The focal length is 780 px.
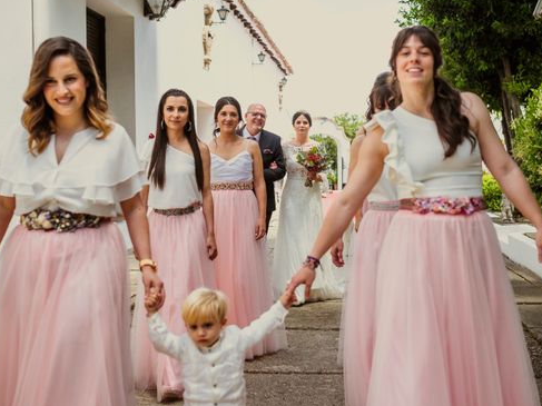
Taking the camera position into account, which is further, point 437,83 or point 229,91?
point 229,91

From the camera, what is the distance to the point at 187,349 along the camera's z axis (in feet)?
11.6

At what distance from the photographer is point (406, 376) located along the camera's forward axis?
10.8 feet

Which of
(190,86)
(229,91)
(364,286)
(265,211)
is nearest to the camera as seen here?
(364,286)

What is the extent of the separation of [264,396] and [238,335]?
1.78 metres

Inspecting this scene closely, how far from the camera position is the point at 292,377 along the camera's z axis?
18.6 ft

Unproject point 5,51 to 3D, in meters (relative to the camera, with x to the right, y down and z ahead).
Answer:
(-3.02, -1.72, 8.84)

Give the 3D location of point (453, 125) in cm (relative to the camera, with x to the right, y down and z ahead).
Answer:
(82, -35, 348)

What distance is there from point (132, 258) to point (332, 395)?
7593 millimetres

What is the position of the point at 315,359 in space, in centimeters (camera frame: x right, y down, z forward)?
(35, 124, 619)

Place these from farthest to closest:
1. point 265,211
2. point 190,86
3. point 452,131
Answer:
point 190,86 > point 265,211 > point 452,131

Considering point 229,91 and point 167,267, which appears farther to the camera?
point 229,91

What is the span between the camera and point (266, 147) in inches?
343

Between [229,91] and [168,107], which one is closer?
[168,107]

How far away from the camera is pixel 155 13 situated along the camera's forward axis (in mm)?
13716

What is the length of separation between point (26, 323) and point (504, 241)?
38.1ft

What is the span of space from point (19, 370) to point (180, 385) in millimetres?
1873

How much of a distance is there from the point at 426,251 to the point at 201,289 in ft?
3.32

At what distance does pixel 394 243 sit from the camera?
3.54 meters

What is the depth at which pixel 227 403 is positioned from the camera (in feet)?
11.5

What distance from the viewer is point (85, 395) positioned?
130 inches

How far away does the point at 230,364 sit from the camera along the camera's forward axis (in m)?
3.53

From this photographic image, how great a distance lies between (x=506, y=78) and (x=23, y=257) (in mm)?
14618
